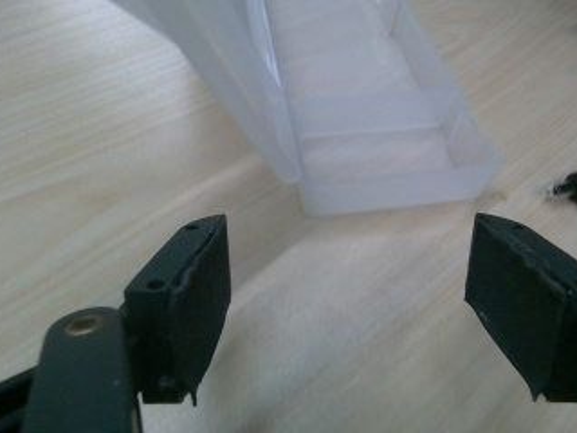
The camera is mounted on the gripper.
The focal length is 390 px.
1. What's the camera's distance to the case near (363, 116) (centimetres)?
17.5 centimeters.
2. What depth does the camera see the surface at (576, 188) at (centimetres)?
14.3 centimeters.
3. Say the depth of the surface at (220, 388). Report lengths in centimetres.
11.1 centimeters.
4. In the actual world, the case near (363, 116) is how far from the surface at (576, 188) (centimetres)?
9.0 centimeters.
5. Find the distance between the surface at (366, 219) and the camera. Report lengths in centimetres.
14.3 centimeters.
